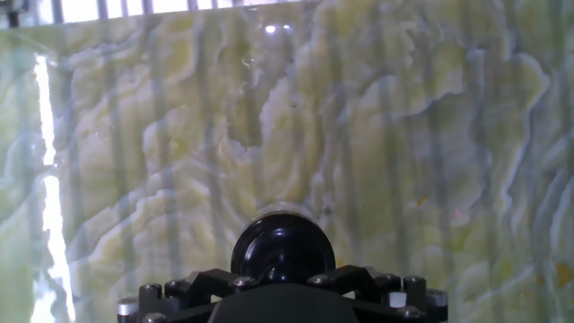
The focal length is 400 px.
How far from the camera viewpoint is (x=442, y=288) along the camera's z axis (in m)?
0.36

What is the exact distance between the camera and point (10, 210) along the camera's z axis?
14.03 inches

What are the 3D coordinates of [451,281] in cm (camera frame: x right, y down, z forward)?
(14.4, 11.0, 36.3)

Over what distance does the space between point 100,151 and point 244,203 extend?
0.443 ft

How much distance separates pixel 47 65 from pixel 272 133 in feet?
0.68

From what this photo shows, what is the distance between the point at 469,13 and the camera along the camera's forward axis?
1.198 feet

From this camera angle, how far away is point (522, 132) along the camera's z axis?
0.36 metres

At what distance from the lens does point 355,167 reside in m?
0.36

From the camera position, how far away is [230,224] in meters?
0.36

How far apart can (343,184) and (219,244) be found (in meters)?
0.12

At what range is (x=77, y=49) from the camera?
0.36 m

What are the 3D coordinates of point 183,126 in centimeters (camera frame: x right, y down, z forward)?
(-9.4, -2.7, 36.0)

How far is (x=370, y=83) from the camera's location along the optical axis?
1.191 ft

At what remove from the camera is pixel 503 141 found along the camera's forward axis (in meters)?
0.36

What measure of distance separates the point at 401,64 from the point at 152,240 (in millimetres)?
270

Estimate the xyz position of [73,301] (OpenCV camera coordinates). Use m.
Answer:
(-0.189, 0.125, 0.357)

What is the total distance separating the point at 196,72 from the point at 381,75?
16.5cm

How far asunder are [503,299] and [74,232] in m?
0.38
